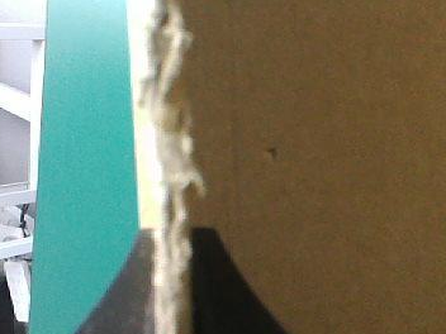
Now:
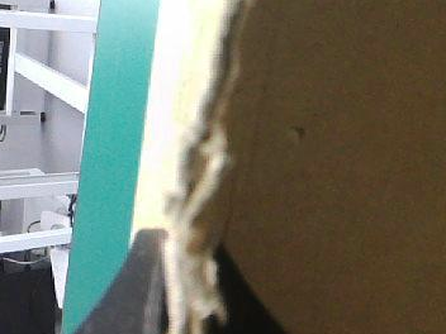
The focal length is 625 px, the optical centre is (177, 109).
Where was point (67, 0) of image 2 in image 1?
[4, 9]
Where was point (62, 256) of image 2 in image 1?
[18, 268]
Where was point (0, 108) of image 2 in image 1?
out of view
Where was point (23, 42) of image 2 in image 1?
out of view
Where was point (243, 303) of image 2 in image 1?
on the gripper
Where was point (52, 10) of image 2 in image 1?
out of view
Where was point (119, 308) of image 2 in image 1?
on the gripper
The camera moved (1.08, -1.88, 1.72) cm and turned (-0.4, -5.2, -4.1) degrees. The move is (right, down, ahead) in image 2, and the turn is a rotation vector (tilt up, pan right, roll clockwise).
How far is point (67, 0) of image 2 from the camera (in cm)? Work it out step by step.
In image 1: (4, 9)
Lens distortion: small
With the camera's turn undone = (4, 9) rotated by (0.4, 5.2, 4.1) degrees = (71, -3)
Parallax in x = 71 - 67 = 4 px, too small to triangulate
Depth ≈ 289.5 cm
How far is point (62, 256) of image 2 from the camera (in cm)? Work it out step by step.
In image 1: (18, 268)
Lens distortion: small
With the camera's turn undone = (18, 268) rotated by (0.4, 5.2, 4.1) degrees = (67, 251)
Parallax in x = 67 - 62 = 5 px, too small to triangulate
Depth ≈ 233.0 cm
